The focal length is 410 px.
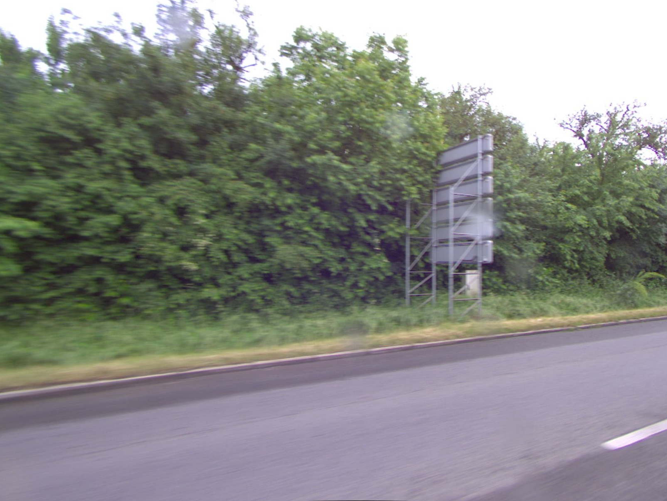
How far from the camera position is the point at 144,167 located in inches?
388

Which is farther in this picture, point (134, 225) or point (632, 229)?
point (632, 229)

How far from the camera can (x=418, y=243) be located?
13426 millimetres

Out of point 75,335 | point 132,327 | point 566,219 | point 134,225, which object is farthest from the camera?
point 566,219

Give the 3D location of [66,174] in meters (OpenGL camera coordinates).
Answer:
(-5.44, 1.49, -8.82)

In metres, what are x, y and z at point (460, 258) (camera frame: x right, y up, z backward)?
(3.64, -0.23, -11.47)

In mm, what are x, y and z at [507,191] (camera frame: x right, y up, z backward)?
(6199, 2039, -14223)

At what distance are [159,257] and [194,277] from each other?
2.76 feet

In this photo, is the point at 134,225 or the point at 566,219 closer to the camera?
the point at 134,225

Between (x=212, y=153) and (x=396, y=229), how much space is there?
5325mm

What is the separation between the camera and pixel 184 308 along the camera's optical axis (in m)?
9.74

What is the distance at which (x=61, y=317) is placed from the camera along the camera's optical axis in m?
8.81

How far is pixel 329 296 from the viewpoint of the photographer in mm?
11878

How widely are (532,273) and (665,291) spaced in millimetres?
6727

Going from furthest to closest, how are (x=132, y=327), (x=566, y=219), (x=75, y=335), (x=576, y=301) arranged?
(x=566, y=219), (x=576, y=301), (x=132, y=327), (x=75, y=335)

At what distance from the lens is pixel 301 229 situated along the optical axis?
11.1m

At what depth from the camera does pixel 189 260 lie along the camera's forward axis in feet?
31.9

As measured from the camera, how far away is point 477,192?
35.5 feet

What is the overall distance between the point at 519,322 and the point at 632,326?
9.67ft

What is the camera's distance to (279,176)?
11.5 meters

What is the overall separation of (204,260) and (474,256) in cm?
700

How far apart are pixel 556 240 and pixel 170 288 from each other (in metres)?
15.2
